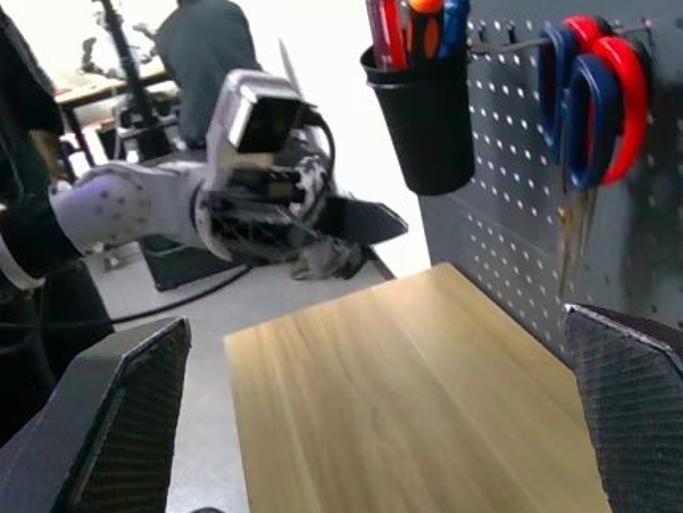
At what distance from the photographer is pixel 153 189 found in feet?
1.476

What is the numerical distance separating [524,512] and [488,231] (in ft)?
0.954

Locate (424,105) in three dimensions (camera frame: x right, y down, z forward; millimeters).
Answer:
(60, -110, 466)

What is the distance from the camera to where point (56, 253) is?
1.505ft

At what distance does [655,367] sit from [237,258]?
14.90 inches

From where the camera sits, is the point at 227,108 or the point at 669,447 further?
the point at 227,108

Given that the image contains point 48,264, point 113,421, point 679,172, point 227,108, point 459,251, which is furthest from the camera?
point 459,251

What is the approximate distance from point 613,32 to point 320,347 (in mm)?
440

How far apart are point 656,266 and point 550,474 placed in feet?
0.542

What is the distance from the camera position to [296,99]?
0.387 metres

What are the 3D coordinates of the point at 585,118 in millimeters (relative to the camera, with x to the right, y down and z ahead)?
(121, -69, 319)

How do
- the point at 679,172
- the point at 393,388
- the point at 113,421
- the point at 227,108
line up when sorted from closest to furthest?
the point at 113,421 → the point at 679,172 → the point at 227,108 → the point at 393,388

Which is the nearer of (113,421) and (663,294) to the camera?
(113,421)

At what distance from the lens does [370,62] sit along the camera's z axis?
1.570ft

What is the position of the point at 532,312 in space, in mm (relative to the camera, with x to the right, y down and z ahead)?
(176, 52, 581)

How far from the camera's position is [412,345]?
63.4 cm

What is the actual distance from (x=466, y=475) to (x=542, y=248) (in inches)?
7.71

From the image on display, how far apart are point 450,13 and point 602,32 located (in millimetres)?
135

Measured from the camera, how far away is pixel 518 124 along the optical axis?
488 mm

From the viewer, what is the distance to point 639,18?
0.329 metres

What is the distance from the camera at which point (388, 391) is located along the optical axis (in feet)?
1.891

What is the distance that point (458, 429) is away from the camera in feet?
1.652

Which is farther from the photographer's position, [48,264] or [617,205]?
[48,264]
